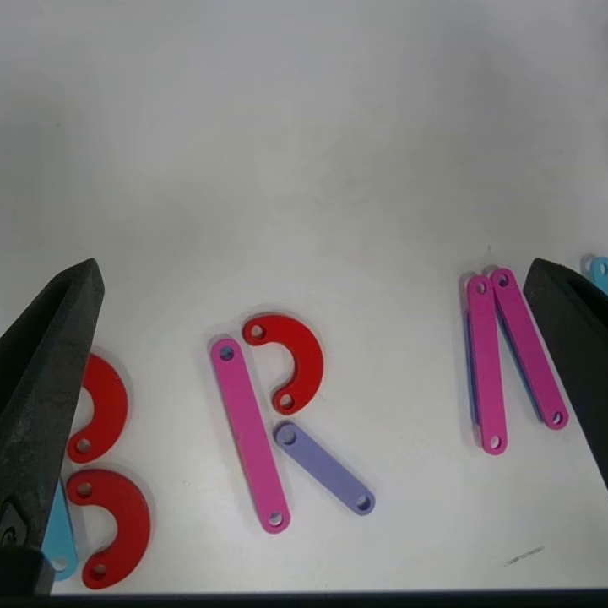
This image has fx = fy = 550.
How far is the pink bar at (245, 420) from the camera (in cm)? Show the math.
Real span ≈ 13.3 cm
Opposite edges: (221, 338), (279, 532)
Span in pixels = √((279 − 221)² + (532 − 338)²) = 202 px
Depth = focal length × real span / span in pixels = 550 × 13.3 / 202 = 36.2 cm
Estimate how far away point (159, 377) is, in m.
0.353
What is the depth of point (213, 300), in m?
0.363
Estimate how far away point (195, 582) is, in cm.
35.1
